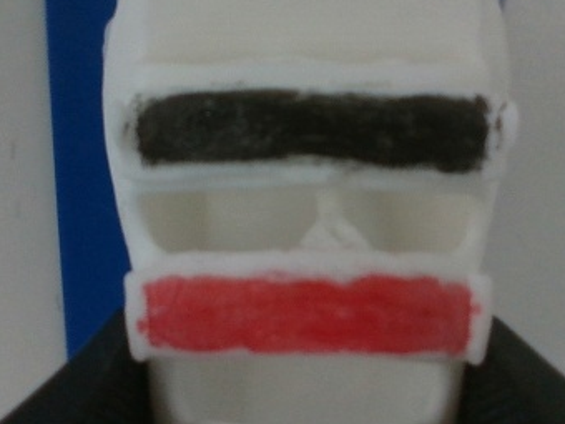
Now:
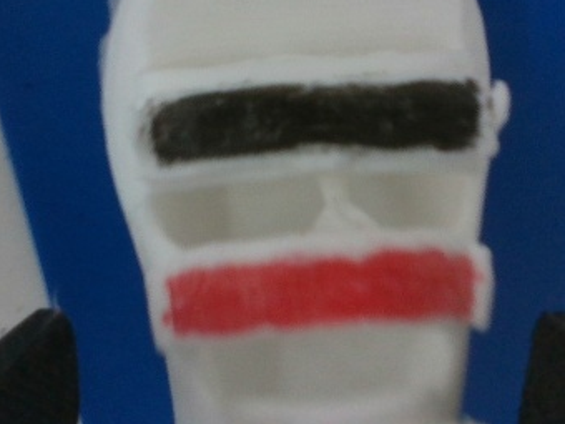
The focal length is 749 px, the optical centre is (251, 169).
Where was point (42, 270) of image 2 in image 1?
[57, 167]
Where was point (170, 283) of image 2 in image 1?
moved
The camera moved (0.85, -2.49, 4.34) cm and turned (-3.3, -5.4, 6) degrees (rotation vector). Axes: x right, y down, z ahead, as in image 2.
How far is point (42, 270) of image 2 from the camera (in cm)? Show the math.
Same point in image 1: (57, 167)
Lens distortion: small
Without the rotation = (57, 167) rotated by (3.3, 5.4, -6) degrees = (129, 141)
Parallax in y = 141 - 270 = -129 px
Pixels from centre = 141 - 169 = -28 px
Depth = (focal length * move down - pixels from centre * move ahead) / parallax = (749 * (-2.49) - (-28) * 4.34) / (-129) = (-1865.01 - (-121.52)) / (-129) = -1743.49 / (-129) = 13.5 cm
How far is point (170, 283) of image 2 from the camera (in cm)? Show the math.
Same point in image 1: it moved, so can't triangulate
Depth by eye ~ 10.4 cm
